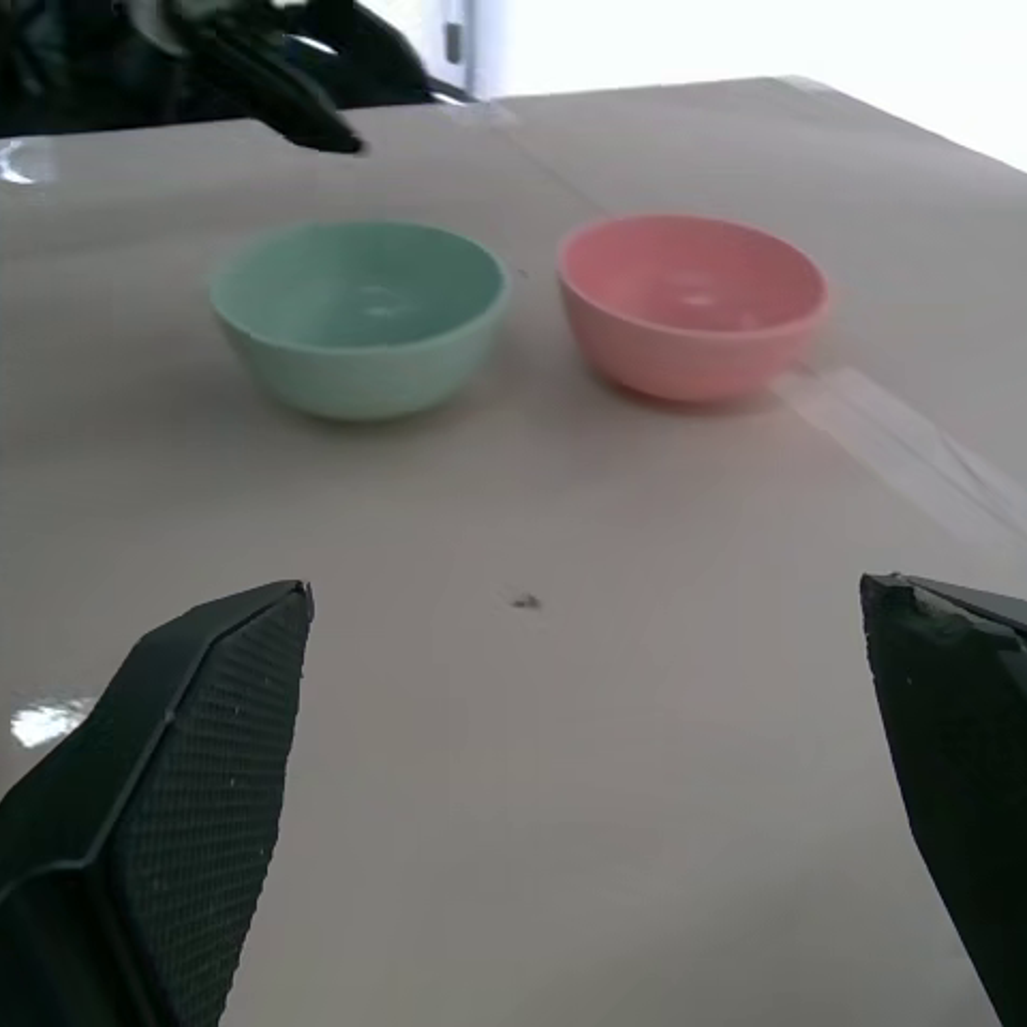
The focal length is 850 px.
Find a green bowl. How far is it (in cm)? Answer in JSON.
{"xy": [360, 319], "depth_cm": 41.5}
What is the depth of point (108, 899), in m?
0.056
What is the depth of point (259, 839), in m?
0.082
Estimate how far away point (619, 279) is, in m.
0.446
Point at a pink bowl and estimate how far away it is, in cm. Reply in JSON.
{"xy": [687, 309], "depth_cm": 45.7}
